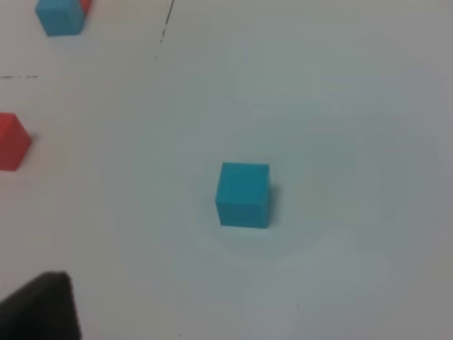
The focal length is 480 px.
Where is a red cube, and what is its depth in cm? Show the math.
Pixel: (12, 141)
Endpoints: (16, 116), (16, 169)
Span in the image = 169 - 116 = 53 px
Real span: about 5.0 cm
Distance = focal length * real span / span in the image = 480 * 5.0 / 53 = 45.3 cm
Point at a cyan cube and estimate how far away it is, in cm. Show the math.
Pixel: (244, 195)
Endpoints: (241, 226), (245, 163)
Span in the image = sqrt((245 - 241)^2 + (226 - 163)^2) = 63 px
Real span: about 5.4 cm
Distance = focal length * real span / span in the image = 480 * 5.4 / 63 = 41.1 cm
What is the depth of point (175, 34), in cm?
58.3
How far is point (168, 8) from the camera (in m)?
0.616
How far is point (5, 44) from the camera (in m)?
0.578
